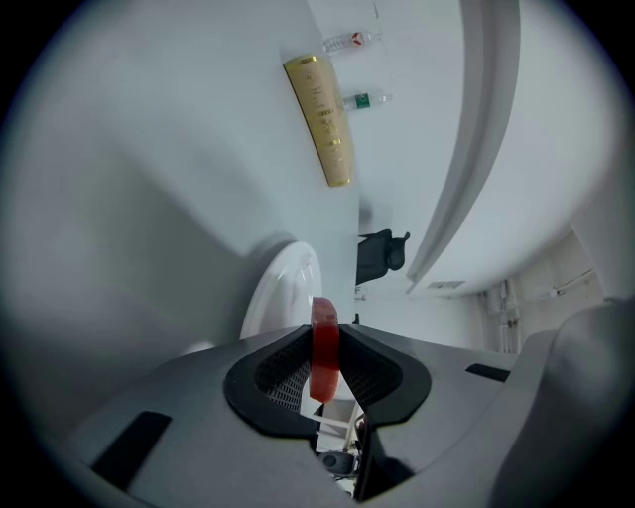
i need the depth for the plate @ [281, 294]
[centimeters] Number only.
12.8
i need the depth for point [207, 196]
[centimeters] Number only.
7.0
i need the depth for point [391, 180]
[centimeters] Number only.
83.7
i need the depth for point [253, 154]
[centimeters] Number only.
10.0
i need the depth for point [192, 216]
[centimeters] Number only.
6.3
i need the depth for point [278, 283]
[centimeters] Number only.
12.2
